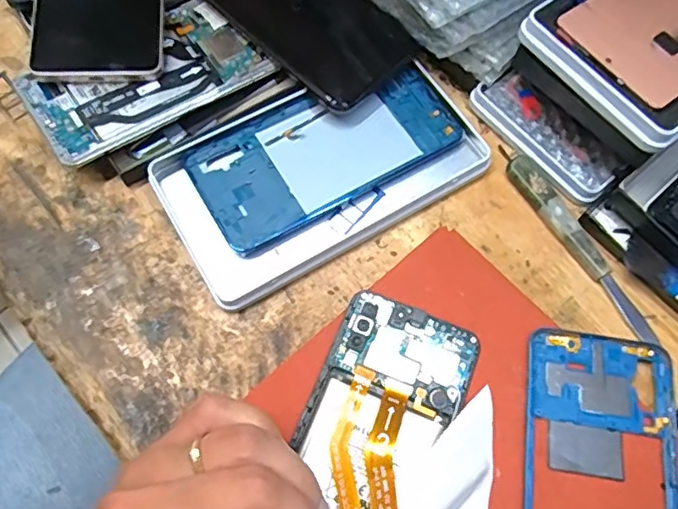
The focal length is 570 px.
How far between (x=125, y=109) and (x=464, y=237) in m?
0.210

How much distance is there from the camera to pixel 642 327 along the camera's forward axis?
31.4cm

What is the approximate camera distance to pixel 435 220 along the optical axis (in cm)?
33.6

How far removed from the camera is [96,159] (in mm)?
323

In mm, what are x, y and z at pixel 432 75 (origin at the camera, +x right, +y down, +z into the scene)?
(61, -117, 374)

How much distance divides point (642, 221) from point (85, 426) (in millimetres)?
349

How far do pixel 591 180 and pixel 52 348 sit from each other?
313mm

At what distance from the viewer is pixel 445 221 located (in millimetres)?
336

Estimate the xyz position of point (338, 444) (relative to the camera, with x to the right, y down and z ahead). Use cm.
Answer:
(0.0, 9.0, 27.3)

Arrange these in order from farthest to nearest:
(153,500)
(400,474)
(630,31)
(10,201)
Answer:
(10,201), (630,31), (400,474), (153,500)

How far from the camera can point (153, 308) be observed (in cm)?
31.1

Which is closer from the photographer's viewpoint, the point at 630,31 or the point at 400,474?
the point at 400,474

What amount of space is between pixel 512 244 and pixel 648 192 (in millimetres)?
81

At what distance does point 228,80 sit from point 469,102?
15.1 centimetres

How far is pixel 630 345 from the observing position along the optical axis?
0.304 m

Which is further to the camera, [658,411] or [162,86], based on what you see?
[162,86]

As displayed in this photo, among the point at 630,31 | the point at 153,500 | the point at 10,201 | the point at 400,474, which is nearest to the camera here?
the point at 153,500

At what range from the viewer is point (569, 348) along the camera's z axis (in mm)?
303

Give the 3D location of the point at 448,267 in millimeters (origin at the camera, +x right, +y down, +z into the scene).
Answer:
(62, 7, 321)

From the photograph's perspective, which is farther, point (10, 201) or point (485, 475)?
point (10, 201)

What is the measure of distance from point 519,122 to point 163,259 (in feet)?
0.732

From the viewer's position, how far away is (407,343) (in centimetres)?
29.6

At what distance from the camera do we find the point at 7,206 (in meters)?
0.328
